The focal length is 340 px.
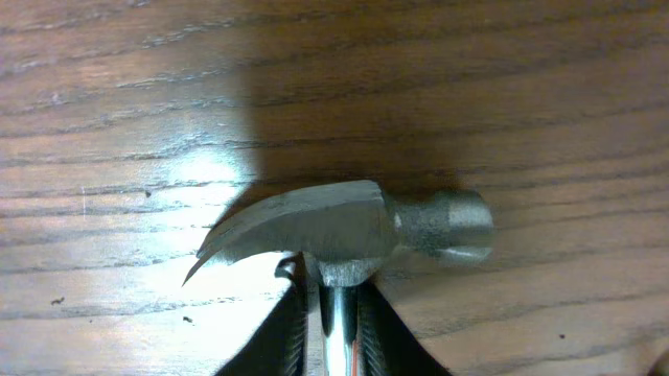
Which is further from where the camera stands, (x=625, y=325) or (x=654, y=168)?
(x=625, y=325)

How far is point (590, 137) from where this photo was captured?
7.4 cm

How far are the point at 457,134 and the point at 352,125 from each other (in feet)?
0.076

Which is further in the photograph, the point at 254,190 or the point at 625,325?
the point at 625,325

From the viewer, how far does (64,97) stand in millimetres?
71

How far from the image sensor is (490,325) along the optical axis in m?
0.102

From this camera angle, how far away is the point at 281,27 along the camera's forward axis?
6.5cm

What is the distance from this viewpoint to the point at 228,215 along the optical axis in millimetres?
84

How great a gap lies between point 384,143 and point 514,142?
0.029 metres

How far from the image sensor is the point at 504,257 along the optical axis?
9.0 cm

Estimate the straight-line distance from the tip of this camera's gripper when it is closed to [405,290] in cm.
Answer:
2.2

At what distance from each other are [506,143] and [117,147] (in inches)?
3.43

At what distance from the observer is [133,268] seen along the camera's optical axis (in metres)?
0.092

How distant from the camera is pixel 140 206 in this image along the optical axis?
8.3 cm

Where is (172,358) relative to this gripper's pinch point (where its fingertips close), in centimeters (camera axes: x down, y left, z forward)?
(2.1, 5.1, 1.5)

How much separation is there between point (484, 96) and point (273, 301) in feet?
0.249

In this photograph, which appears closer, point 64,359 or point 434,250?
point 434,250

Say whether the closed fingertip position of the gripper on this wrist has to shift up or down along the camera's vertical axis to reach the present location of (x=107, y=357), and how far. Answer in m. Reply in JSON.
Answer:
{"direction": "down", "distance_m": 0.021}

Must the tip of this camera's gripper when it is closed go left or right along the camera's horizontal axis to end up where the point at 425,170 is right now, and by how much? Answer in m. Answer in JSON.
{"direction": "right", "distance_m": 0.022}

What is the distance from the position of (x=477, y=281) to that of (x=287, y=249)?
0.184 ft

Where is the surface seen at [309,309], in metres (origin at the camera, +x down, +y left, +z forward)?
(0.035, 0.006, 0.098)

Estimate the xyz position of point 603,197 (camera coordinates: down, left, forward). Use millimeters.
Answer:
(3, -66, 82)

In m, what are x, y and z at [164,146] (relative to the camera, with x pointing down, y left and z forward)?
(-0.009, 0.037, 0.076)

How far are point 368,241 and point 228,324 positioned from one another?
2.33 inches

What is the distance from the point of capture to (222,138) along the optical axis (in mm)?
75
